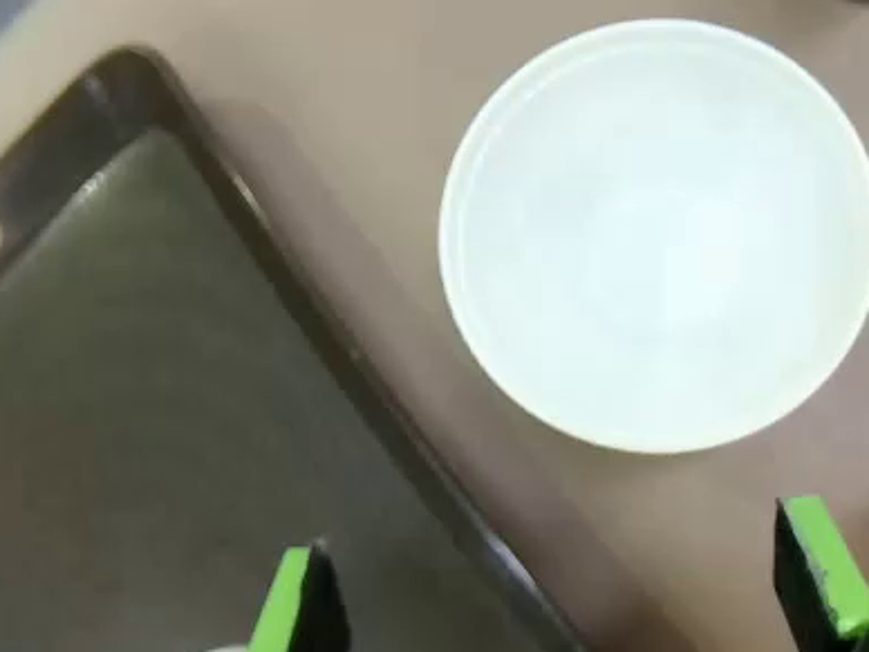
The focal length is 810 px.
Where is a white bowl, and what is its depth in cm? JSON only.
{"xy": [661, 234], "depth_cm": 23.8}
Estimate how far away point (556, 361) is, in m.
0.209
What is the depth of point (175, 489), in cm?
25.0
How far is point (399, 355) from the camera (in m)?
0.250
